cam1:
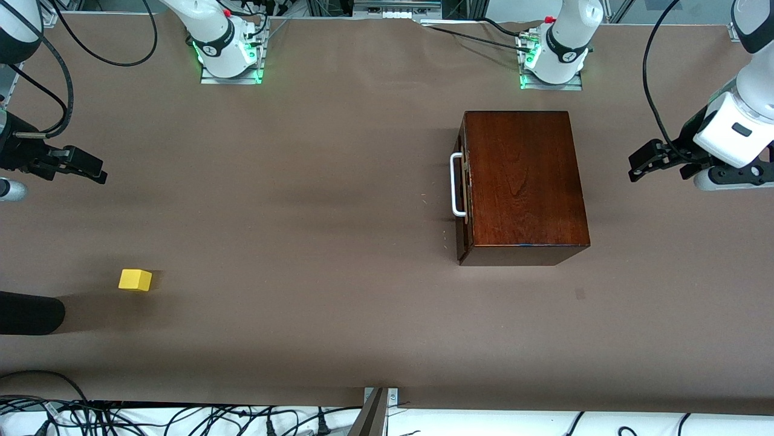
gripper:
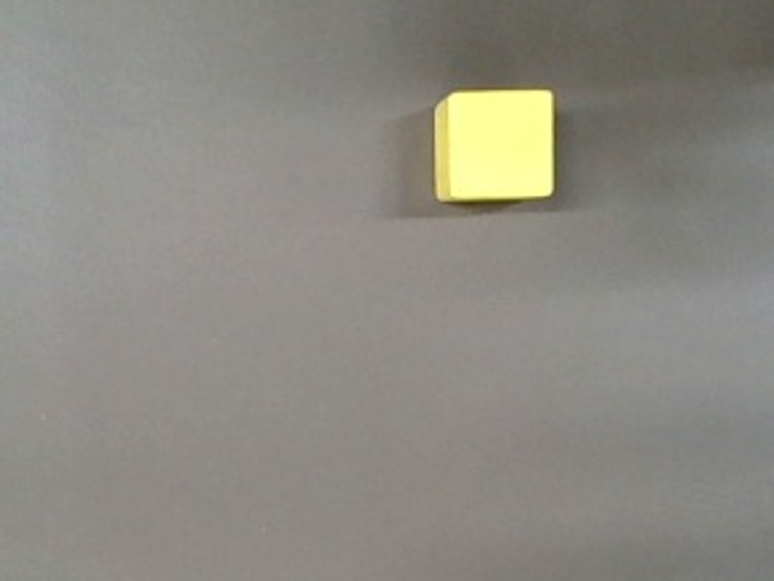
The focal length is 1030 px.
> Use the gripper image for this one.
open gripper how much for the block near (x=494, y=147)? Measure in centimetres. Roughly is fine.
roughly 6cm
